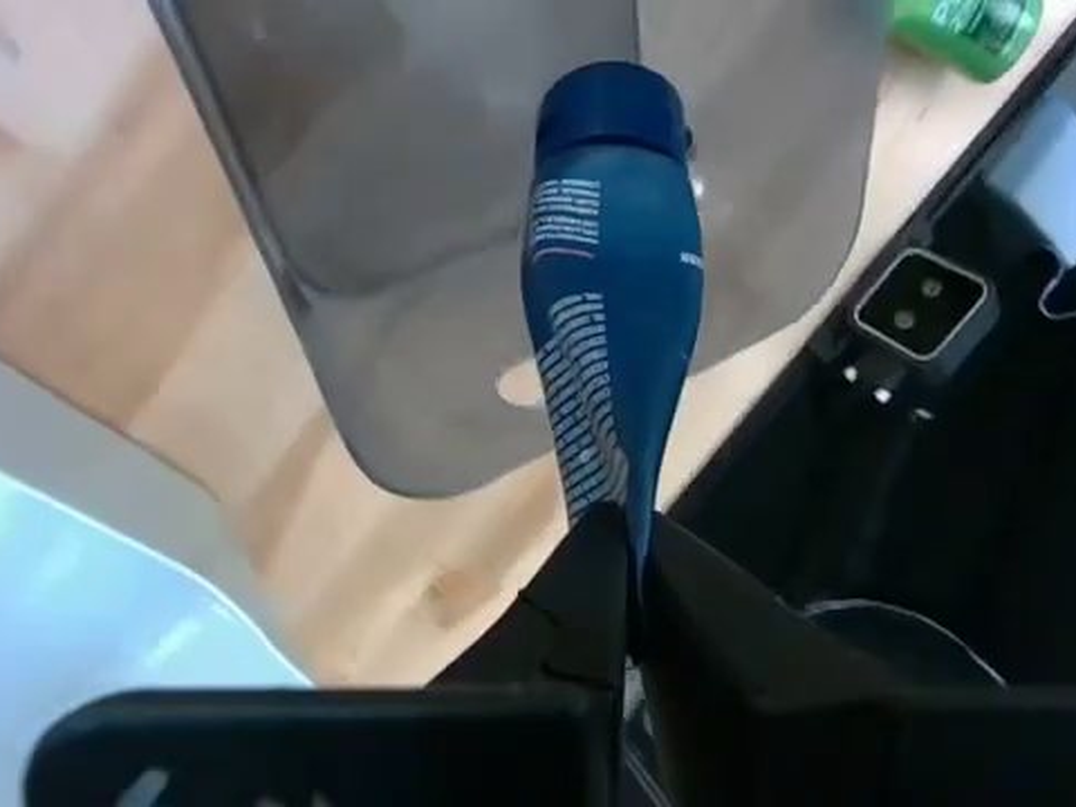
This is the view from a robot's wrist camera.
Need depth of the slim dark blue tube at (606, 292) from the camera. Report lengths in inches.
The distance from the camera to the slim dark blue tube at (606, 292) is 4.4 inches.
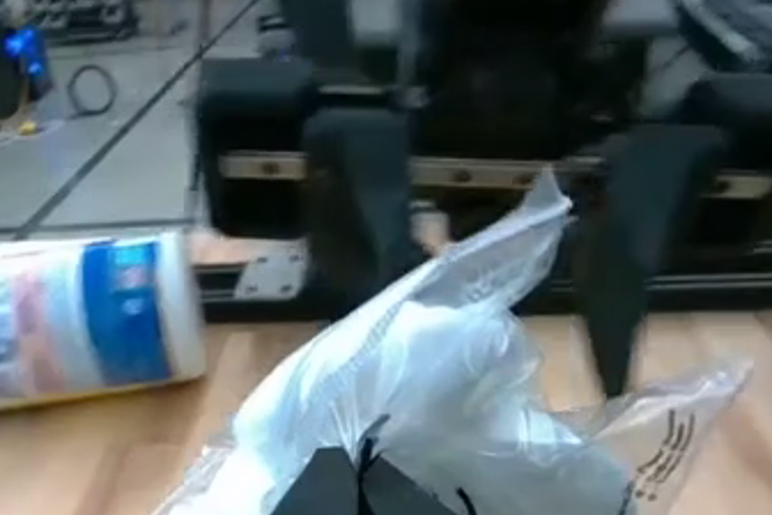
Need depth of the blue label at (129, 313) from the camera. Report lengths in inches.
The distance from the camera to the blue label at (129, 313) is 19.1 inches.
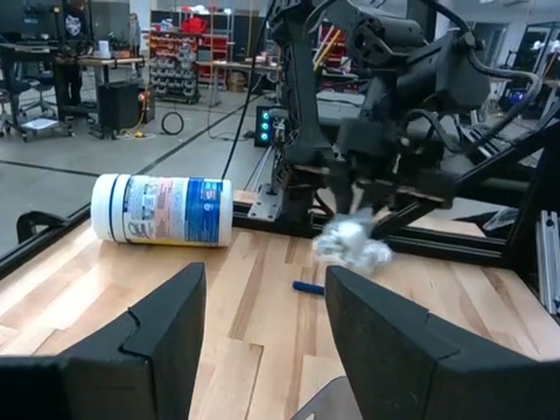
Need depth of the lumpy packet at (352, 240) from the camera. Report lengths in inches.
The distance from the camera to the lumpy packet at (352, 240) is 15.8 inches.
